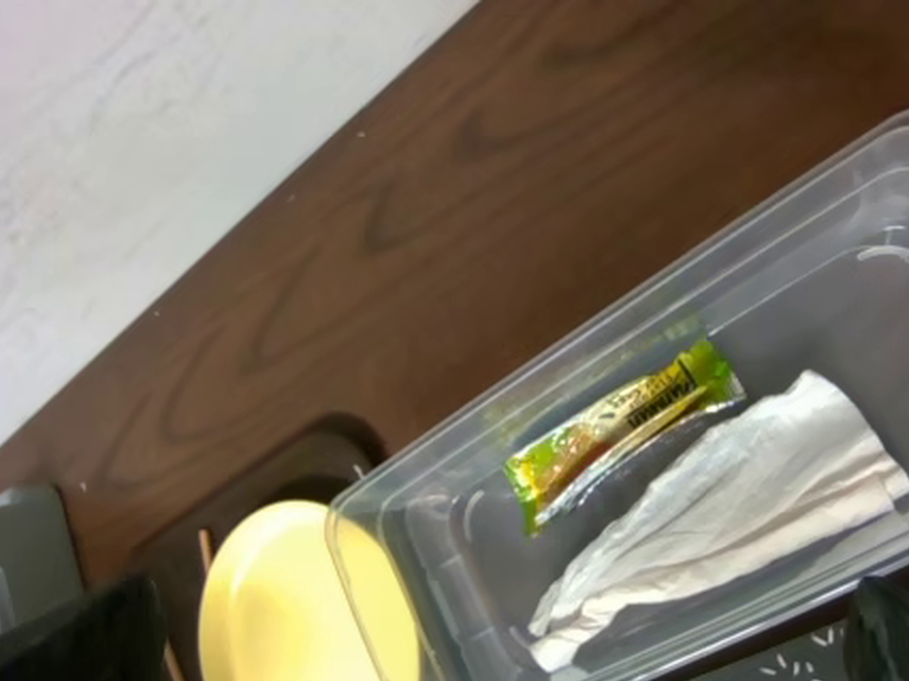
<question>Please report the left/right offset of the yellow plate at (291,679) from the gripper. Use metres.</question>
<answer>left by 0.142 m</answer>
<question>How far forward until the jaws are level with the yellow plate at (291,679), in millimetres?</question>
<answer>273 mm</answer>
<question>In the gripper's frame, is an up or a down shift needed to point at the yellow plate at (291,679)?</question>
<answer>down</answer>
